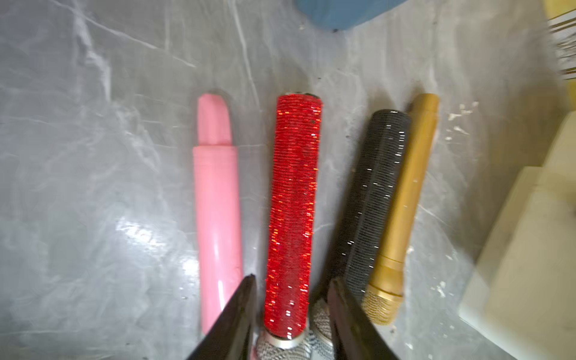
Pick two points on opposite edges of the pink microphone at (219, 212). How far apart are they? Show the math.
Real span ≈ 3.2 cm
Edge pixels: (196, 214), (239, 212)
Apparent span = √((239 - 196)² + (214 - 212)²) = 43 px
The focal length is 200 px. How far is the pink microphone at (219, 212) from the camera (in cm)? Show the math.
Distance = focal length × real span / apparent span = 200 × 3.2 / 43 = 14.9 cm
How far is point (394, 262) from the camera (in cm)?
20.6
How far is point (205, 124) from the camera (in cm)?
14.9
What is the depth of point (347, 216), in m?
0.203
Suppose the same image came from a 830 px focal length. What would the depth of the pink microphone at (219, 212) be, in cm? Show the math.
Distance = focal length × real span / apparent span = 830 × 3.2 / 43 = 61.8 cm
